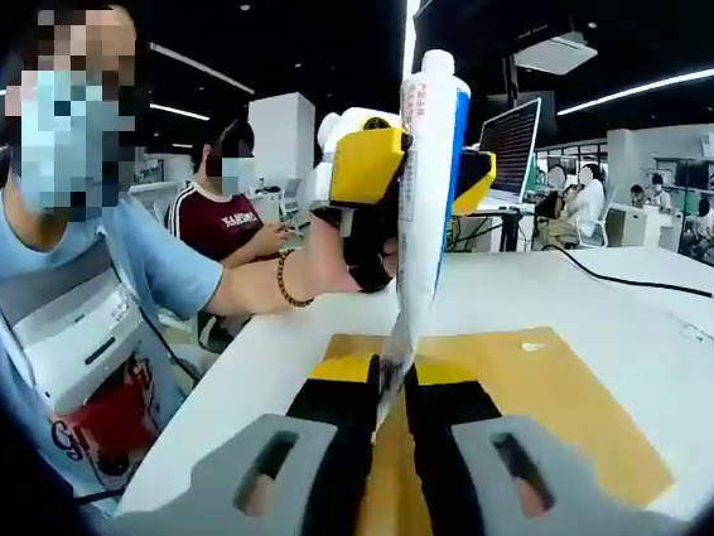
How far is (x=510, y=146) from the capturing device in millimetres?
513

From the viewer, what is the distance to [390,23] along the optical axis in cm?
216.0

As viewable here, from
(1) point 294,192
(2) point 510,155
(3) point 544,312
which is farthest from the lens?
(1) point 294,192

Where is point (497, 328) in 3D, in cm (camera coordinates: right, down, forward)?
(16.2, 7.5, 27.8)

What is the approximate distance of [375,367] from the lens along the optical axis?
0.101m

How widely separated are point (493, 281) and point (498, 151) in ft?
1.282

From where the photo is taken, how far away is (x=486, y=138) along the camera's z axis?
675mm

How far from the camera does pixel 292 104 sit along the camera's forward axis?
4.218 metres

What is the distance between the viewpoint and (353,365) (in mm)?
101

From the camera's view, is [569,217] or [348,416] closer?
[348,416]

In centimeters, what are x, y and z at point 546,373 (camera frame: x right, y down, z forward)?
(14.0, 8.7, 15.5)

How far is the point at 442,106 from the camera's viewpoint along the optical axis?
6.7 cm

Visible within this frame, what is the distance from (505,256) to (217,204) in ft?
2.855

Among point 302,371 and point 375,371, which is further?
point 302,371

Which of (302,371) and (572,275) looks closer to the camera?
(302,371)

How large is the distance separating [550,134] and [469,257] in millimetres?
1568

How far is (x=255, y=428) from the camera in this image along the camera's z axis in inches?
2.40

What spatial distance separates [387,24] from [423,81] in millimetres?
3549

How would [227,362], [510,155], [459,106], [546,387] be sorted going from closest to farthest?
[459,106]
[546,387]
[227,362]
[510,155]

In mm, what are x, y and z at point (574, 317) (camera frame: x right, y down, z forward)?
(283, 75, 263)

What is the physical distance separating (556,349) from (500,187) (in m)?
0.486

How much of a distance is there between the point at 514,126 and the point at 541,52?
3.052 meters

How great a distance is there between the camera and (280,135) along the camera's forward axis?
435.8 centimetres
